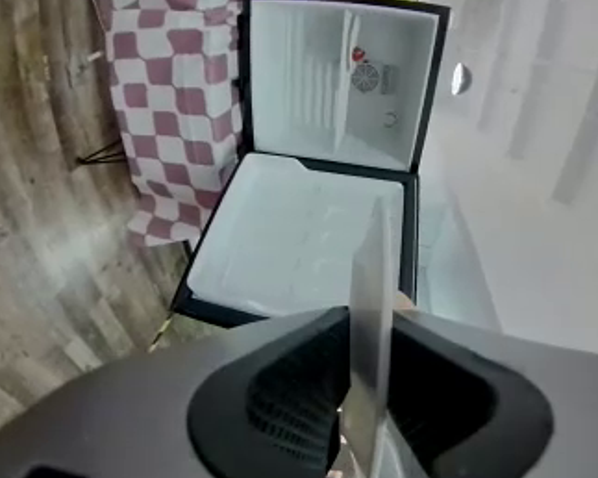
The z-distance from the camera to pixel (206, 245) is 553 millimeters.
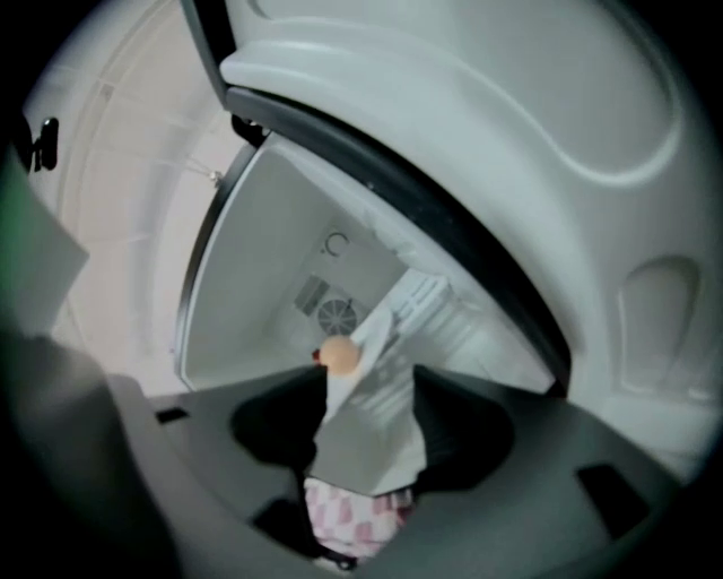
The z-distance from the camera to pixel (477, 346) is 293 millimeters.
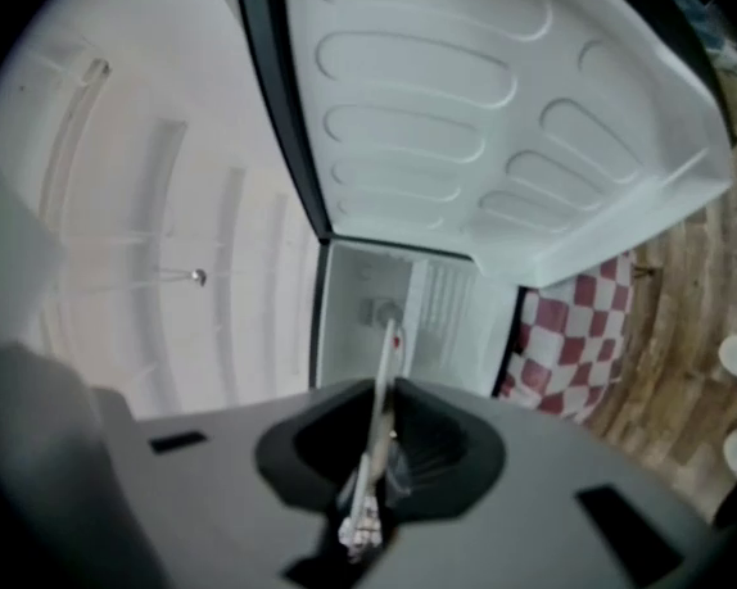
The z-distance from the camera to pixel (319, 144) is 159 millimeters.
